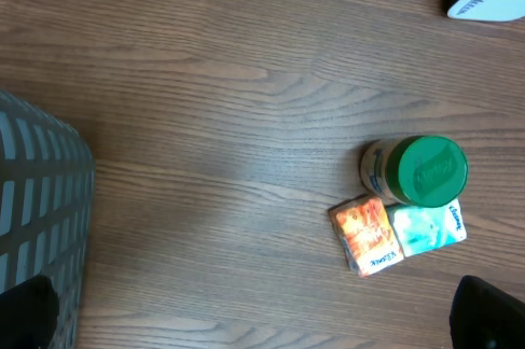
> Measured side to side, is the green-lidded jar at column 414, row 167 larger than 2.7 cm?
yes
